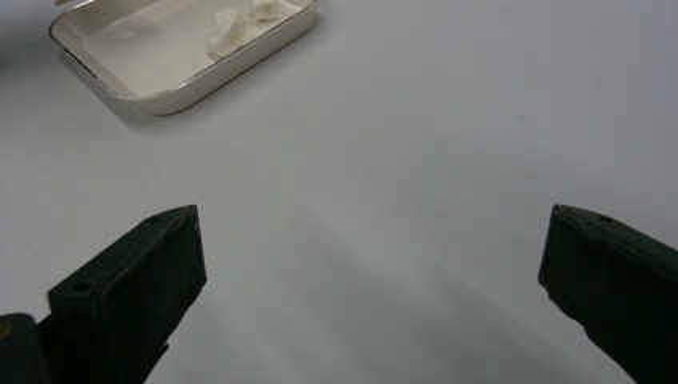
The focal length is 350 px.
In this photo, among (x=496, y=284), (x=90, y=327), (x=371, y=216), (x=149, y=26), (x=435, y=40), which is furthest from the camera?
(x=149, y=26)

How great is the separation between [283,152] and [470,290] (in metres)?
0.105

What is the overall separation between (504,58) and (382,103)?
0.080 meters

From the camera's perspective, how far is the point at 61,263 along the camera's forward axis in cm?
14.8

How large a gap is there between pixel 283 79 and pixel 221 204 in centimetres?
9.2

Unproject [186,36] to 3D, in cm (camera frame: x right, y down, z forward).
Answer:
(-10.8, -11.1, 24.6)

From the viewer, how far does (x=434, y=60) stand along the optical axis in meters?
0.207

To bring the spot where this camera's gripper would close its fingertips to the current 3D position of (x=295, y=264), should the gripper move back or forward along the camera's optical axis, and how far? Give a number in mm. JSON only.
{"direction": "forward", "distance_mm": 26}

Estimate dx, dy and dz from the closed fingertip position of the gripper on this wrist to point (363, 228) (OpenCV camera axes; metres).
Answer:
(0.002, 0.009, 0.033)

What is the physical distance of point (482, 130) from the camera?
0.171 metres

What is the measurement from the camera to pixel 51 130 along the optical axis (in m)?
0.202

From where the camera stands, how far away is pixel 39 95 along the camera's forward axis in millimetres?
224

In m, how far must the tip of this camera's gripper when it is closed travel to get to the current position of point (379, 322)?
0.041

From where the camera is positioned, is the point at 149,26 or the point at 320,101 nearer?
the point at 320,101

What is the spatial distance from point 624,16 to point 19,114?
380 millimetres

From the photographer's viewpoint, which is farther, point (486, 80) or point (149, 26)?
point (149, 26)

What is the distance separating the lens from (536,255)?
13.2 cm

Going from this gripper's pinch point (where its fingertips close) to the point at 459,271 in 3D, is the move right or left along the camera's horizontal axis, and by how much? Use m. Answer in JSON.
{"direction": "right", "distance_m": 0.037}

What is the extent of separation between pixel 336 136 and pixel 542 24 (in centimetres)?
15.8

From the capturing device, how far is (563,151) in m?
0.160

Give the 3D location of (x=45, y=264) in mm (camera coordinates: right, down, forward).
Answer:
(-126, 32, 149)

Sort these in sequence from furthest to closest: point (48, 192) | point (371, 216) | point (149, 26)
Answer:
point (149, 26) > point (48, 192) > point (371, 216)

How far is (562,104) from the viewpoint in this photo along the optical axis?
17.7 centimetres

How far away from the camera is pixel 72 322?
0.180 ft

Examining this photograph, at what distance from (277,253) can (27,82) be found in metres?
0.229

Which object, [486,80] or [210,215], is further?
[486,80]

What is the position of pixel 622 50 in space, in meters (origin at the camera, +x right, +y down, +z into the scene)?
(0.163, -0.081, 0.197)
